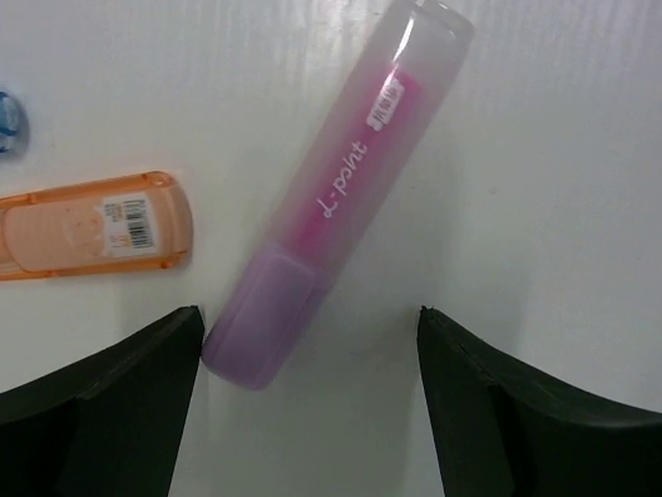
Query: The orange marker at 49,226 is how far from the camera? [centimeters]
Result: Around 13.4 cm.
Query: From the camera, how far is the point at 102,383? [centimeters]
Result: Roughly 8.9 cm from the viewpoint.
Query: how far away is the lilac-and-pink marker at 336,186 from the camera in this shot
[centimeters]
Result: I'd estimate 13.1 cm.
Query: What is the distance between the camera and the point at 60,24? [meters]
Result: Looks like 0.132 m.
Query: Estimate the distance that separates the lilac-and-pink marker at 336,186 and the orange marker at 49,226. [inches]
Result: Approximately 3.1 in.
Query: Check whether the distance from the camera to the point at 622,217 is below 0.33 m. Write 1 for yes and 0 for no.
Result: 1
